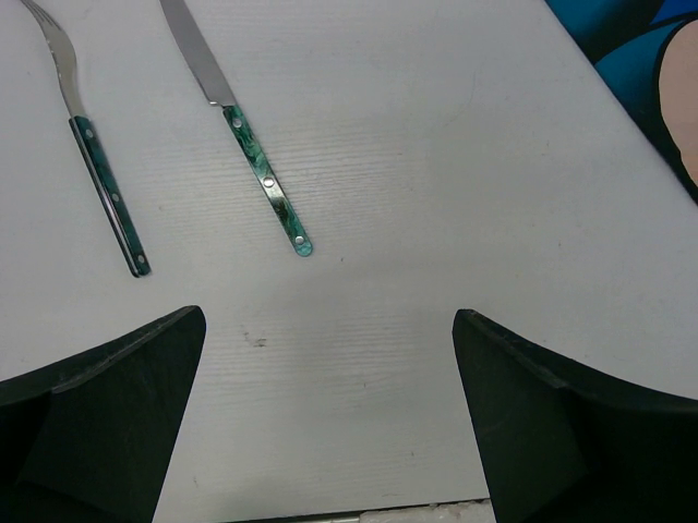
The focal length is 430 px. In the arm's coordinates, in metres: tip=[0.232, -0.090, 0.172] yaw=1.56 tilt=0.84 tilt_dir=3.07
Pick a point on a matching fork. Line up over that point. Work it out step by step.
Matching fork: at (57, 38)
Where the gripper would land: (322, 283)
Gap right in the image: about -0.181 m
Gap up in the image: about 0.168 m
Image right, in the arm's axes = (cos(yaw), sin(yaw)) = (cos(1.56), sin(1.56)) = (0.011, 1.000)
Image up, in the arm's axes = (-sin(yaw), cos(yaw)) = (-1.000, 0.011)
Move = gap right * image right + gap up * image up = -0.181 * (0.011, 1.000) + 0.168 * (-1.000, 0.011) = (-0.170, -0.179) m
New position = tip + move = (0.232, -0.090) + (-0.170, -0.179) = (0.062, -0.269) m
Length of the move = sqrt((-0.170)^2 + (-0.179)^2) = 0.247 m
Lined up before moving (within 0.02 m)? 0.247 >= 0.02, so no
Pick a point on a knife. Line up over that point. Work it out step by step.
Knife: at (190, 40)
Where the gripper would land: (322, 283)
Gap right in the image: about -0.092 m
Gap up in the image: about 0.169 m
Image right, in the arm's axes = (cos(yaw), sin(yaw)) = (cos(1.56), sin(1.56)) = (0.011, 1.000)
Image up, in the arm's axes = (-sin(yaw), cos(yaw)) = (-1.000, 0.011)
Move = gap right * image right + gap up * image up = -0.092 * (0.011, 1.000) + 0.169 * (-1.000, 0.011) = (-0.170, -0.090) m
New position = tip + move = (0.232, -0.090) + (-0.170, -0.090) = (0.062, -0.180) m
Length of the move = sqrt((-0.170)^2 + (-0.090)^2) = 0.192 m
Lined up before moving (within 0.02 m)? 0.192 >= 0.02, so no
